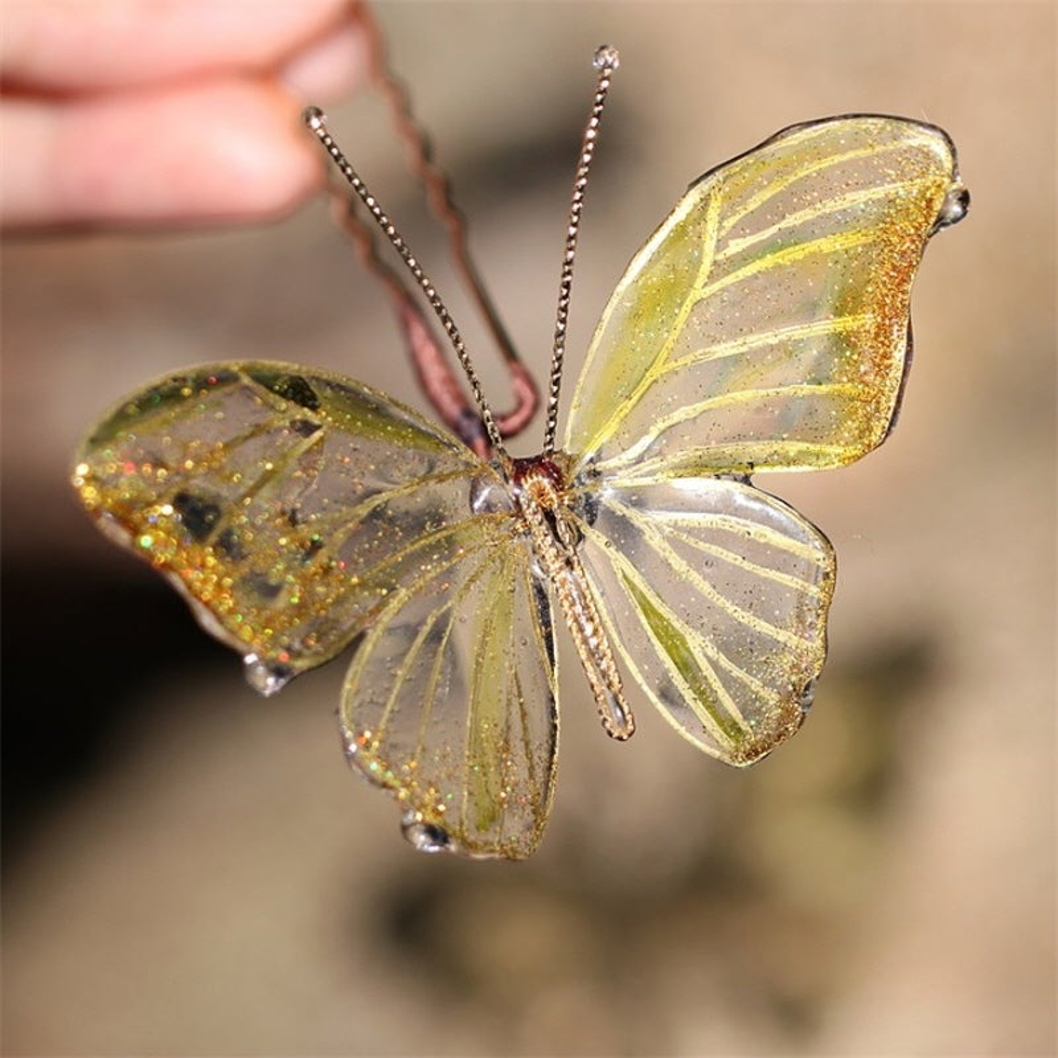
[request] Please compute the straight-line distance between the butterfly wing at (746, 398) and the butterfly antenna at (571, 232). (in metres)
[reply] 0.018 m
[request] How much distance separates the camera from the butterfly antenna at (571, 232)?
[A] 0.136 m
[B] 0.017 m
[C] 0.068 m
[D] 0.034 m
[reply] A
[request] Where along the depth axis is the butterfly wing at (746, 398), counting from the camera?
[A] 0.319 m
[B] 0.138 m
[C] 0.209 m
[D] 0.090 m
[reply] B
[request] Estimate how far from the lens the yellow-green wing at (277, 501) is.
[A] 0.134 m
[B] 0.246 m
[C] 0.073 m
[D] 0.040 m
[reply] A
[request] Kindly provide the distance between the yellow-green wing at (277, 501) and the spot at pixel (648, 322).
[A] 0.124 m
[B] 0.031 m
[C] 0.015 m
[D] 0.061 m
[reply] B
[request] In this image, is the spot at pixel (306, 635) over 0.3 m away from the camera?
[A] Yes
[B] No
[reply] B
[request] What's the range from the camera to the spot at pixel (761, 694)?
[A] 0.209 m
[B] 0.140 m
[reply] B
